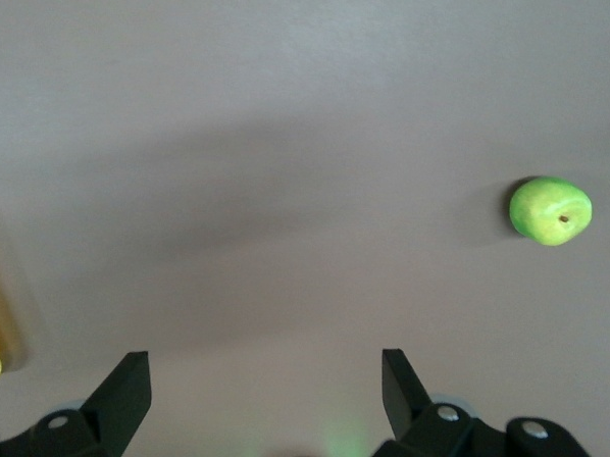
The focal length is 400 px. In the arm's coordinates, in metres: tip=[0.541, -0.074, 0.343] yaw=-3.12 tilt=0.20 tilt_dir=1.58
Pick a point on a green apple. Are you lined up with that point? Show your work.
Green apple: pixel (549, 207)
Going straight down, the gripper lands at: (281, 176)
Gap right in the image ≈ 0.308 m
Gap up in the image ≈ -0.028 m
Image right, in the arm's axes = (cos(yaw), sin(yaw)) = (cos(-3.12), sin(-3.12)) = (-1.000, -0.022)
Image up, in the arm's axes = (-sin(yaw), cos(yaw)) = (0.022, -1.000)
Move = gap right · image right + gap up · image up = 0.308 · (-1.000, -0.022) + (-0.028) · (0.022, -1.000) = (-0.309, 0.021) m
Goal = tip + move = (0.541, -0.074) + (-0.309, 0.021) = (0.232, -0.053) m
Distance to move = √((-0.309)² + 0.021²) = 0.310 m
Lined up (within 0.02 m)? 0.310 ≥ 0.02, so no
